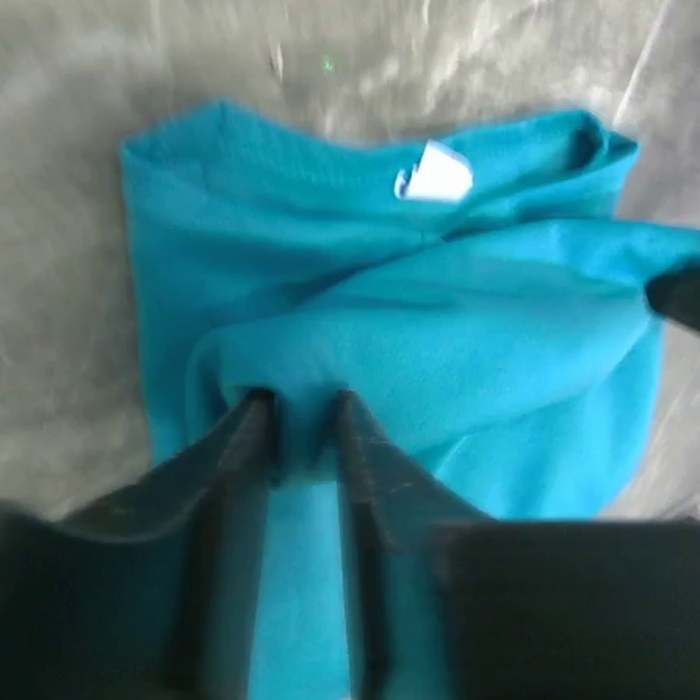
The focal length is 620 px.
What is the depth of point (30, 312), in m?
0.15
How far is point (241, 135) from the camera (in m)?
0.16
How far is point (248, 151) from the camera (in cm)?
16.5
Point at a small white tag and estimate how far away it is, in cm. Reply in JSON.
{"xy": [440, 176], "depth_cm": 20.3}
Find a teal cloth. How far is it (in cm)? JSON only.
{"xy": [489, 323], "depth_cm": 19.1}
